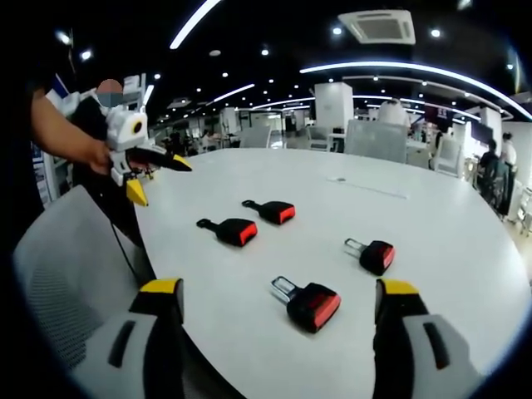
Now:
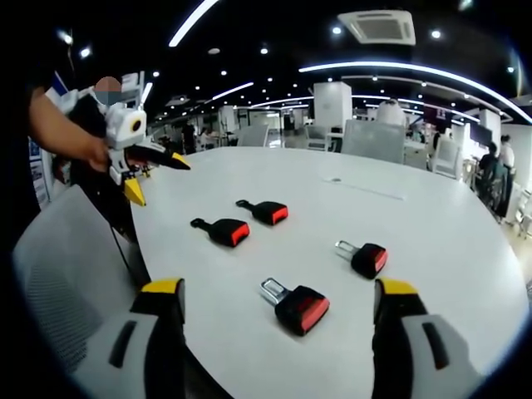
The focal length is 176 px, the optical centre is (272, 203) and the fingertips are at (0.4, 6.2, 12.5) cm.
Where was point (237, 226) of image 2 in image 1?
[244, 226]
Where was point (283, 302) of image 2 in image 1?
[294, 300]
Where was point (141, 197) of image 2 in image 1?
[144, 197]
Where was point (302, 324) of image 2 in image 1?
[315, 321]
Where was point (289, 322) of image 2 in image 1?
[302, 319]
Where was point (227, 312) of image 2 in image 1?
[237, 311]
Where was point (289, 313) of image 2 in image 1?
[302, 311]
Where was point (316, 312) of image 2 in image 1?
[328, 308]
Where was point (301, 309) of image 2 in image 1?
[313, 306]
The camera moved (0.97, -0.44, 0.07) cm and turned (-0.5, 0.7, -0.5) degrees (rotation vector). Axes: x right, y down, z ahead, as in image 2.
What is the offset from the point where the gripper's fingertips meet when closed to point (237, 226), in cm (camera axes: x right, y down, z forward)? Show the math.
Same point in image 1: (244, 226)
Lens distortion: small
Without the rotation = (244, 226) rotated by (0.5, -0.7, 0.5) degrees = (242, 224)
Shift in x = 242 - 237 = 5 px, too small to triangulate
Depth by eye ≈ 30.8 cm
Right of the camera ≈ -6.3 cm
Down from the camera ≈ 4.1 cm
Offset = (right, down, depth) - fingertips = (-6.3, 4.1, 30.8) - (0.4, 6.2, 12.5) = (-6.7, -2.1, 18.3) cm
Between the fingers? no
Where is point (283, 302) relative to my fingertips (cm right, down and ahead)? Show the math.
Same point in image 1: (294, 300)
Lens distortion: too large to triangulate
Depth by eye ≈ 17.2 cm
Right of the camera ≈ 1.2 cm
Down from the camera ≈ 11.0 cm
Offset = (right, down, depth) - fingertips = (1.2, 11.0, 17.2) - (0.4, 6.2, 12.5) = (0.8, 4.8, 4.7) cm
Between the fingers? no
